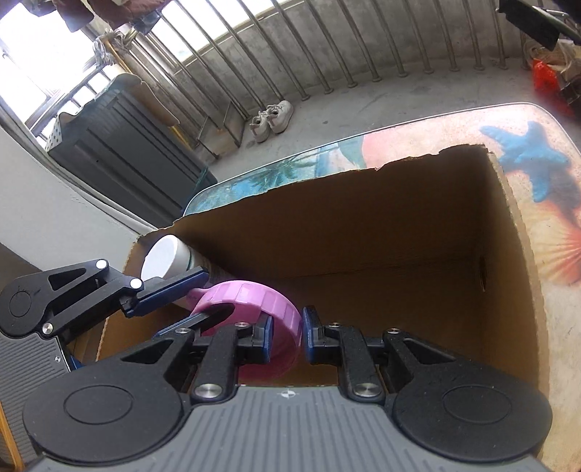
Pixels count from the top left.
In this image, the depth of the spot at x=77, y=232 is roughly 67.9 centimetres.
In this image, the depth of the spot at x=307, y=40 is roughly 108.4 centimetres.
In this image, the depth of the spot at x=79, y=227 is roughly 68.7 centimetres.
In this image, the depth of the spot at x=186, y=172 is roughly 115.1 centimetres.
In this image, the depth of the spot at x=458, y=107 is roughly 79.9 centimetres.
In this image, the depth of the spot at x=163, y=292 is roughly 15.3 centimetres.
